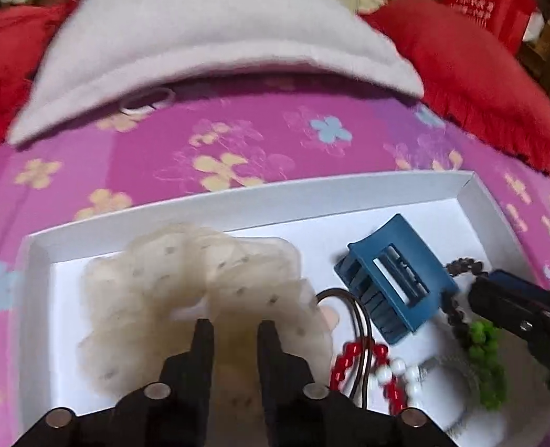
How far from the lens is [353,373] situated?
0.522 feet

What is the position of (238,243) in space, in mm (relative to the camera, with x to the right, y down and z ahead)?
(-19, 11, 168)

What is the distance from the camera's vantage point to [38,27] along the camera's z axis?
0.230m

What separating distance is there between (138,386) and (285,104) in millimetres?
270

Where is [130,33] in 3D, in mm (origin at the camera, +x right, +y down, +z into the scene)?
(-119, -171, 229)

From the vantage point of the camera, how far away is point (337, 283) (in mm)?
195

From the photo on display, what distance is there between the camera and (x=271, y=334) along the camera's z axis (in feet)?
0.353

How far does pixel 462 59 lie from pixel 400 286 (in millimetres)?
356

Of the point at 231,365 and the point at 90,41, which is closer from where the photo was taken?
the point at 231,365

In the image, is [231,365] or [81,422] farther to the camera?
[231,365]

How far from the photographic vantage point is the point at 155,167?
0.764ft

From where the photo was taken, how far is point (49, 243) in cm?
15.8

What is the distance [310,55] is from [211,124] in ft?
0.369

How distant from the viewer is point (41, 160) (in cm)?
22.2

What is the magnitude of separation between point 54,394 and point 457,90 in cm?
49.4

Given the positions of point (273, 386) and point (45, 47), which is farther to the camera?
point (45, 47)

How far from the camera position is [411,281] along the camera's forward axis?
17.3cm

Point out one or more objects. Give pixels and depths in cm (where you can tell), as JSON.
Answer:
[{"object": "white pillow", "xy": [216, 37], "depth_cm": 24.7}, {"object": "cream mesh scrunchie", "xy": [184, 279]}, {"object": "white tray", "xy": [40, 247], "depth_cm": 15.6}]
